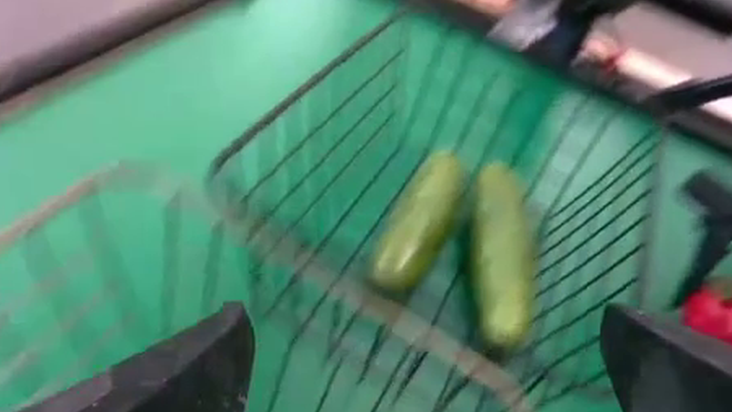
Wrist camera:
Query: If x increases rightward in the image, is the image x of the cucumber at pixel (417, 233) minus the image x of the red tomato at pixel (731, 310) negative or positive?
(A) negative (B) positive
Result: A
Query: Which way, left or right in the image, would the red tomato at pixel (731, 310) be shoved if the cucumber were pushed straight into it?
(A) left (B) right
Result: B
